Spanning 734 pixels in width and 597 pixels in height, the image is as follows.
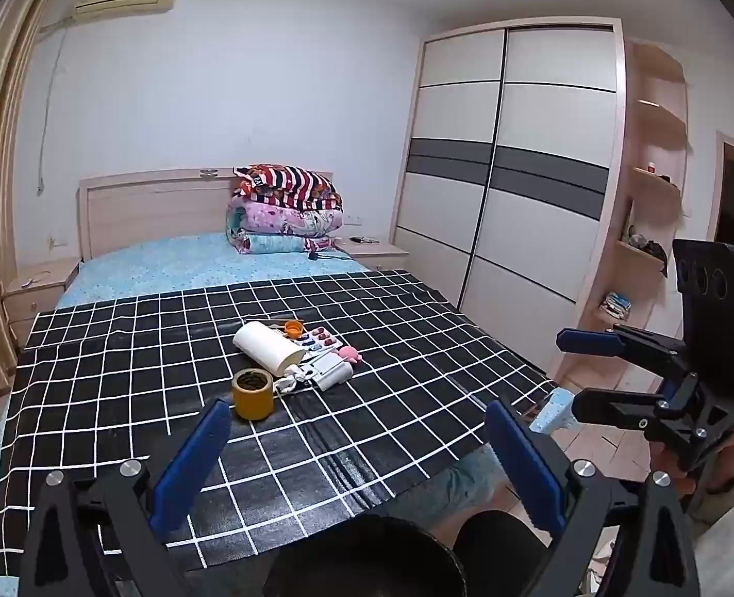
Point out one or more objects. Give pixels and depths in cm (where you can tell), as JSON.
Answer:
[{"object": "white box", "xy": [331, 372], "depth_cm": 40.5}, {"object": "black bag", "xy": [366, 575]}, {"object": "black checked cloth", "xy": [134, 373], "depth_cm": 33.4}, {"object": "pink toy", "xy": [349, 353], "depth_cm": 45.4}, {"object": "orange cap", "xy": [293, 328], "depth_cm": 50.9}, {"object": "pill blister", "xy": [321, 339], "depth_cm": 50.0}]

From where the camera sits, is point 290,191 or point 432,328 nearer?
point 432,328

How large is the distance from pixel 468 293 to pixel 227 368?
198.6 cm

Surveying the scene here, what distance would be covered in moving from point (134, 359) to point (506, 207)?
6.635ft

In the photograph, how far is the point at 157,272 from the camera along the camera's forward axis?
1.28 meters

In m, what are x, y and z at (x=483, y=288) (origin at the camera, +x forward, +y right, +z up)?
(2.048, 0.792, 0.074)

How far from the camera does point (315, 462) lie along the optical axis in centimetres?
29.4

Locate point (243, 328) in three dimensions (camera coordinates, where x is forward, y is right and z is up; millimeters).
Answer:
(438, -181, -44)

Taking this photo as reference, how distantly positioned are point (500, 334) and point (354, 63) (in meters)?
2.22

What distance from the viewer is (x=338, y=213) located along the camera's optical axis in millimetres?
1911

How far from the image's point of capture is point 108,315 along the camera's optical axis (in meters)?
0.43

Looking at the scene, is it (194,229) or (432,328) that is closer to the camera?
(432,328)

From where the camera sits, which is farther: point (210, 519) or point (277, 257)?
point (277, 257)

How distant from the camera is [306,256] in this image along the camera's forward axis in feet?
5.90

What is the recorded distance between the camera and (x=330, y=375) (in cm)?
40.3

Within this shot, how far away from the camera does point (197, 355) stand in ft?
1.32

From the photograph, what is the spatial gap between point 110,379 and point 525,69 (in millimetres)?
2418

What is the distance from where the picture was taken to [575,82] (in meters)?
1.24
